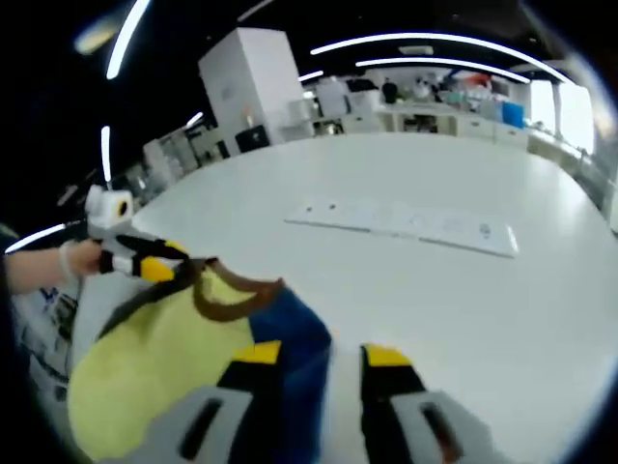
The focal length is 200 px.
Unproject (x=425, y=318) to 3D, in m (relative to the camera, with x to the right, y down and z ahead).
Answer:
(0.081, 0.052, 0.131)

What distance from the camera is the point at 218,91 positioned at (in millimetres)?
1976

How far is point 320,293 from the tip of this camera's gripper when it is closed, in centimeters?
5.2

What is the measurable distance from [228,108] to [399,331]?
316.9cm

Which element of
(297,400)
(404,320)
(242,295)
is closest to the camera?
(297,400)

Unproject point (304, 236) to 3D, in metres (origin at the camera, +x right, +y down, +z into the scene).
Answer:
(-0.016, -0.015, 0.249)

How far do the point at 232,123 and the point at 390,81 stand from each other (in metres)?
4.481

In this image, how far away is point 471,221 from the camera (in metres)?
0.190

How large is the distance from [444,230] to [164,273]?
0.351 meters

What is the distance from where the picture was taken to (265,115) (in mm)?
2106

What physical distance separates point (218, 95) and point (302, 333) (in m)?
3.273

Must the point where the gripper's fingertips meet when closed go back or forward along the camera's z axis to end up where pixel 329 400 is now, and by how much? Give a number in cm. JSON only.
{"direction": "back", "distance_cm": 2.4}

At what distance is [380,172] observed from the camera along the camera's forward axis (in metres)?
0.350

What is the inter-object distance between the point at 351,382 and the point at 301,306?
0.070 meters

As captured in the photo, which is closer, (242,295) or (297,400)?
(297,400)

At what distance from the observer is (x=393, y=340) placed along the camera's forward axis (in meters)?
0.126

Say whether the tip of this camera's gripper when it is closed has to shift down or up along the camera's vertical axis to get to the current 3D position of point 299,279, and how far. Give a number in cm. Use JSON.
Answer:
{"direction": "up", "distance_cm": 2.5}

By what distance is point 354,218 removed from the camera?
24.9 cm

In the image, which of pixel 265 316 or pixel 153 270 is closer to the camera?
pixel 265 316

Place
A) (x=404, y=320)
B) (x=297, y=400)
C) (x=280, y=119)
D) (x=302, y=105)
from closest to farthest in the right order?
1. (x=297, y=400)
2. (x=404, y=320)
3. (x=302, y=105)
4. (x=280, y=119)

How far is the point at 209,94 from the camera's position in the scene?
2.042 m

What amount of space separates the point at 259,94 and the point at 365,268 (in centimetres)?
273.6

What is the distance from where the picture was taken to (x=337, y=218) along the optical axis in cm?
25.7

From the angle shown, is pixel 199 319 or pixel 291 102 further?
pixel 291 102

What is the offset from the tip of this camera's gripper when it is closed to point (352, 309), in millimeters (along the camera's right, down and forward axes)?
(17, -7, 28)

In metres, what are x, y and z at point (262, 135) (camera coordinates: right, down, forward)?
(-0.699, -1.427, 2.208)

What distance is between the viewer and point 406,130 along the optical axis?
3573 mm
